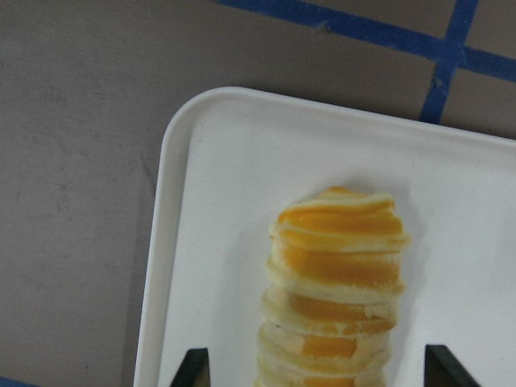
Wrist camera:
How far would the fingers have to move in a straight line to touch the bread? Round it.
3cm.
you're the gripper. is the white tray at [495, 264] less than 20cm from your fingertips?
A. Yes
B. No
A
